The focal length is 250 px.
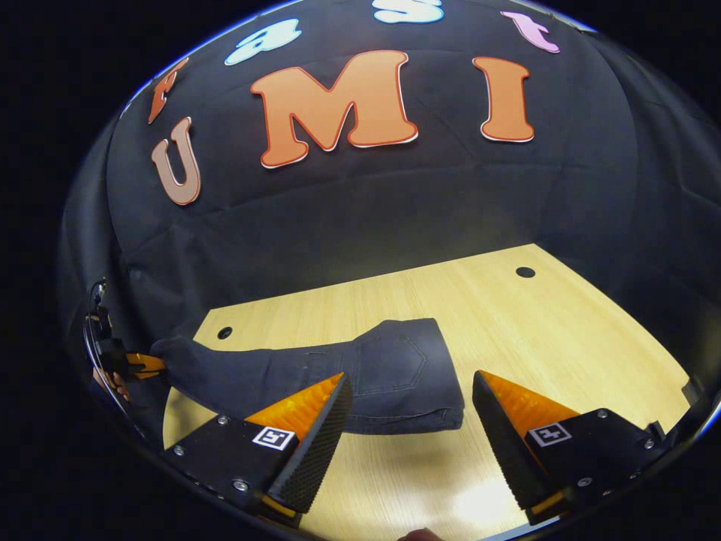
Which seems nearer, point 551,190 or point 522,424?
point 522,424

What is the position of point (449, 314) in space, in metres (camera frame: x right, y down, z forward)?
(0.182, 0.104, 0.469)

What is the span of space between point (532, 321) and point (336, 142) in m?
0.580

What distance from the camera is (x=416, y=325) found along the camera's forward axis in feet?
1.295

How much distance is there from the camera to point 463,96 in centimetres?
35.4

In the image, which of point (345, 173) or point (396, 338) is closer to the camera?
point (396, 338)

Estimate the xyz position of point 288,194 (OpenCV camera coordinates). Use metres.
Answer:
(-0.173, -0.196, 0.524)

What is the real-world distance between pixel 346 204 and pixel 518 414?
0.538 m

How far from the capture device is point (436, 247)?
0.614 meters

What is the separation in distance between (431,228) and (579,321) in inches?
17.00

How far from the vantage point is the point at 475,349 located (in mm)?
371

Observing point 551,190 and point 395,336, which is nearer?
point 395,336

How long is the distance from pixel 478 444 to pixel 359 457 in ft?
0.553

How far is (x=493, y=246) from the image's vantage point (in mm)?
610

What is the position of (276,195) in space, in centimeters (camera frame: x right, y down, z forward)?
(-20.6, -19.7, 52.5)

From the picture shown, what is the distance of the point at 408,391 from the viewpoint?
0.955 feet

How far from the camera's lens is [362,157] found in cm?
46.7

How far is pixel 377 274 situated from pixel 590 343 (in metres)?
0.560

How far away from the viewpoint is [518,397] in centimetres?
8.8

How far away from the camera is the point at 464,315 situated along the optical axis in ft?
1.495

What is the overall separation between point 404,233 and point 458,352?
1.143 ft
